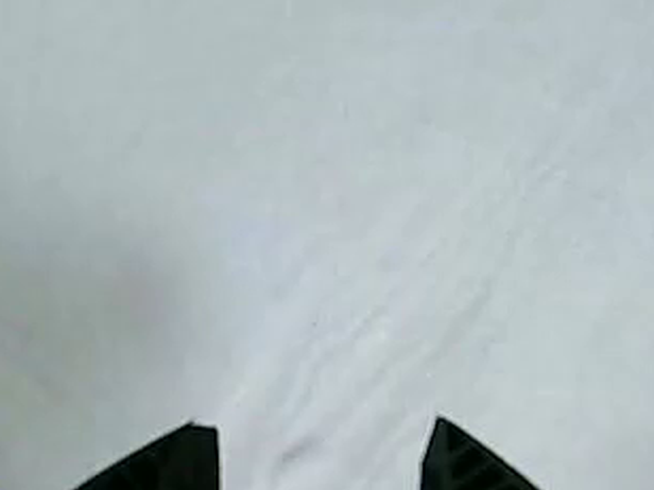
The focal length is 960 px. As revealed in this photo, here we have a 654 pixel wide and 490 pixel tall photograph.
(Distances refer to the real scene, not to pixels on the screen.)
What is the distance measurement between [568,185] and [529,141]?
1.5 cm

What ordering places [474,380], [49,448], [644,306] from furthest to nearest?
[644,306] > [474,380] > [49,448]

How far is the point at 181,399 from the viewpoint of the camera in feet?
0.62

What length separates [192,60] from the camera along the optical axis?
0.23 m

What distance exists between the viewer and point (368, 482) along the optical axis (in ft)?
0.63

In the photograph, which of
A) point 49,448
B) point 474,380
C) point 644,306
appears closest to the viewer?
point 49,448

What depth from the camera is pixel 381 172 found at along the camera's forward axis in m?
0.23

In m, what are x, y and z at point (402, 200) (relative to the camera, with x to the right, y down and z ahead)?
(0.018, -0.010, 0.228)

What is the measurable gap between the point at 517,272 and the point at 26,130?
116mm

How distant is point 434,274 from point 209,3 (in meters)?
0.09

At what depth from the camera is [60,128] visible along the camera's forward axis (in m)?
0.21

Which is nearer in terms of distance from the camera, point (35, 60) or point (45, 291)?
point (45, 291)

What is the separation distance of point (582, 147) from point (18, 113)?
5.57 inches

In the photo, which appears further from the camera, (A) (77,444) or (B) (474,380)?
(B) (474,380)

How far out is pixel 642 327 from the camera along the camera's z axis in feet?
0.77

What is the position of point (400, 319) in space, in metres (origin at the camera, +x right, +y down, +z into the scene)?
(0.016, 0.017, 0.213)

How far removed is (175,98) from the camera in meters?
0.22

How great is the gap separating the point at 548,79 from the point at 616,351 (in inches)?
3.03

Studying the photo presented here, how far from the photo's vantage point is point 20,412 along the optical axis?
177 mm

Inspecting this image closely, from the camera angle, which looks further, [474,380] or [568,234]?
[568,234]

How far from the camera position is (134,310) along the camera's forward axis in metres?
0.19

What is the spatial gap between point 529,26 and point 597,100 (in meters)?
0.03

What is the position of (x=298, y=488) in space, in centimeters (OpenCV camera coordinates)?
(-0.6, 4.8, 18.8)
